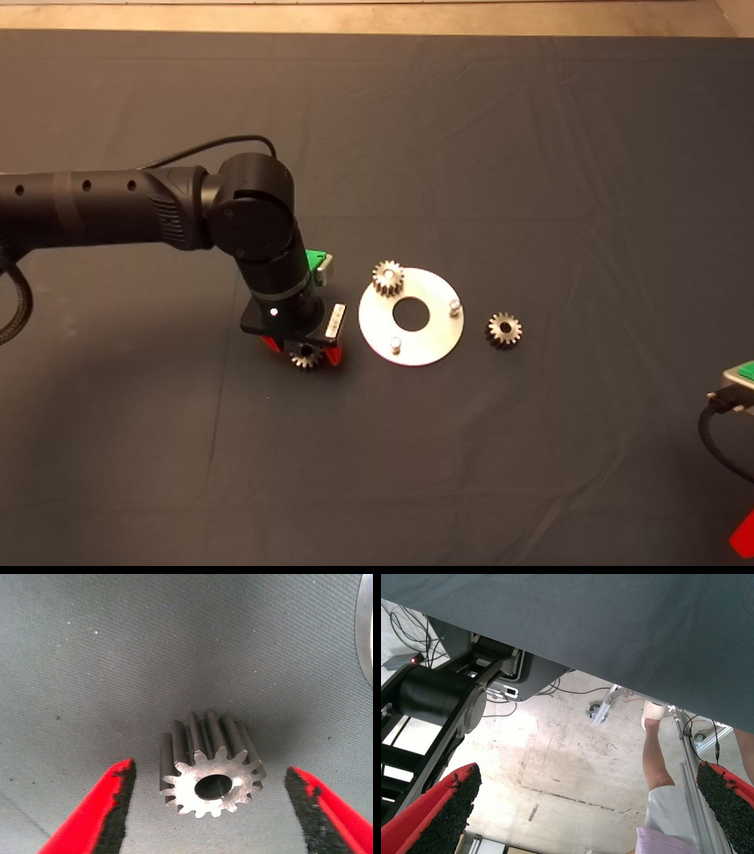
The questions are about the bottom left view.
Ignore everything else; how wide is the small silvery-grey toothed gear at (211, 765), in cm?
Close to 4.0 cm.
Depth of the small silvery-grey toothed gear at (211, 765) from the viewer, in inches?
The camera is 3.2 in from the small silvery-grey toothed gear at (211, 765).
